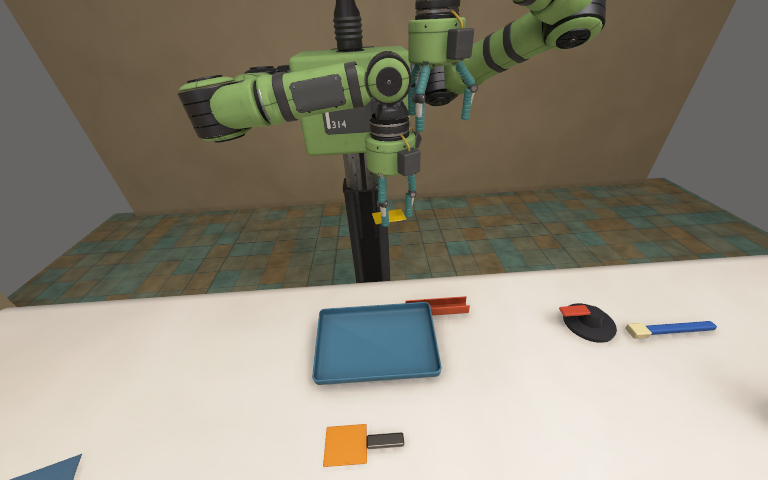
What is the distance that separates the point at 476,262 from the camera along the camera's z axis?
204.2 cm

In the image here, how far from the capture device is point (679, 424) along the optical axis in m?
0.450

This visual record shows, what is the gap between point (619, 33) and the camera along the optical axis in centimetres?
212.3

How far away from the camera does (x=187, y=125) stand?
2330mm

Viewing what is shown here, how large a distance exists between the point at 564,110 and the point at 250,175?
262.6 centimetres

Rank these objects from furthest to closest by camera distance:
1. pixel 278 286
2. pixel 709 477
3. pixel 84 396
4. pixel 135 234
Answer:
pixel 135 234
pixel 278 286
pixel 84 396
pixel 709 477

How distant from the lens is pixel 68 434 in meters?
0.477

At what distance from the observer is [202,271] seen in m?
2.096

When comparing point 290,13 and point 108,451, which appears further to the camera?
point 290,13

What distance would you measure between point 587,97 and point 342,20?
97.11 inches

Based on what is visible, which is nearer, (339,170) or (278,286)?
(278,286)

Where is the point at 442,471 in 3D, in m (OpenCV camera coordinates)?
(0.080, 0.318, 0.417)

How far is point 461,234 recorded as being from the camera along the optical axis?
2309mm

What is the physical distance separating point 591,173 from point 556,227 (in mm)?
867

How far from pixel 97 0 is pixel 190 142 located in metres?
0.915

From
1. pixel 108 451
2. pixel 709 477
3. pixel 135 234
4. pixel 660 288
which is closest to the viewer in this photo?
pixel 709 477

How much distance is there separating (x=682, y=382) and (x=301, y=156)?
2.514 m

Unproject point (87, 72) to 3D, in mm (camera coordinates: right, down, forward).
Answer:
(-2045, -1155, 2093)

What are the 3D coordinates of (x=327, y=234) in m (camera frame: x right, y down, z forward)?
(-0.445, -0.043, 2.390)

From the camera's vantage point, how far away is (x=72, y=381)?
55.0 centimetres

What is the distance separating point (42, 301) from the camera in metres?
1.929

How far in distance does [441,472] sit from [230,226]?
2573 mm

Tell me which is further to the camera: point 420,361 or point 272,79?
point 420,361
